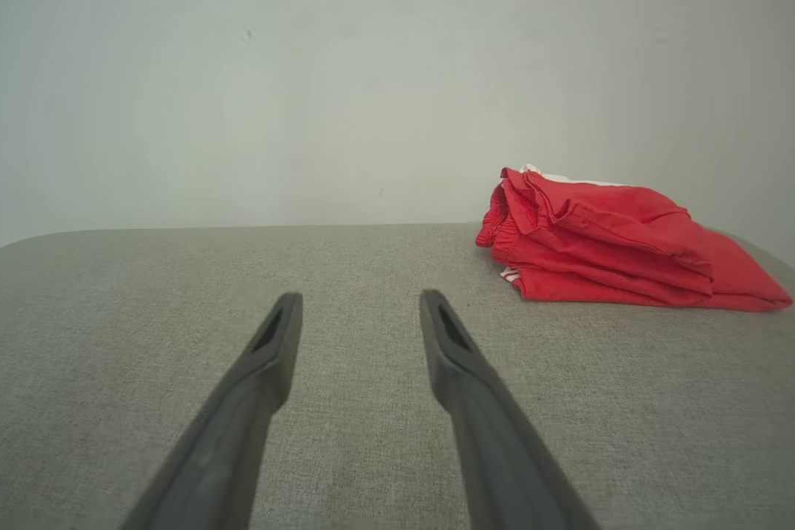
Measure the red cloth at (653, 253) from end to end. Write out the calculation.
True size ≈ 21.6 cm
Endpoints: (482, 227), (762, 270)
Size in the image = √((762 - 482)² + (270 - 227)²) = 283 px
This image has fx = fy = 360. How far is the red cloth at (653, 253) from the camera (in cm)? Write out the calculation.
Distance from the camera = focal length · true size / size in the image = 360 · 21.6 / 283 = 27.5 cm
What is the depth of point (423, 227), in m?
0.42
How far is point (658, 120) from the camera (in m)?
0.47
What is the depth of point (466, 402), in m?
0.08
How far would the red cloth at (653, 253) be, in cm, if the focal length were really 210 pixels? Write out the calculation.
Distance from the camera = focal length · true size / size in the image = 210 · 21.6 / 283 = 16.0 cm
